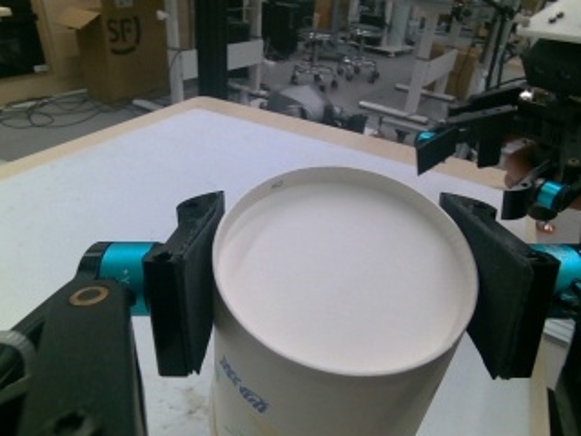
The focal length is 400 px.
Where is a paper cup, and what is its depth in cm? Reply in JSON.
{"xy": [345, 264], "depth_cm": 8.7}
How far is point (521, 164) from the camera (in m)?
0.30
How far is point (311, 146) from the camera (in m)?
0.55
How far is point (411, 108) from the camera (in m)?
2.62
